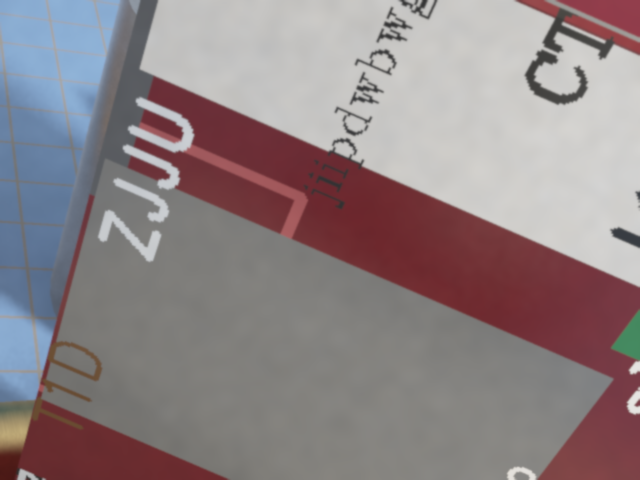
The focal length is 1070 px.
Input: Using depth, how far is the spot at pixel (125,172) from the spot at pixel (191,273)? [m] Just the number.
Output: 0.018
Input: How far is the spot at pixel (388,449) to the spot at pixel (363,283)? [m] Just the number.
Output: 0.031
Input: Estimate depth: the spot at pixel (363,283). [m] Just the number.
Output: 0.146
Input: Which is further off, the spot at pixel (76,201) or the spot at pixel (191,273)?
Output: spot at pixel (76,201)
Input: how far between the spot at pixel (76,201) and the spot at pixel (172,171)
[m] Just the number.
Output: 0.165
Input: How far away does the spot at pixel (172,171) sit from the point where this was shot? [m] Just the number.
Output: 0.143
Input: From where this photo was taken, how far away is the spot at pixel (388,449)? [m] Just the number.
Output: 0.163
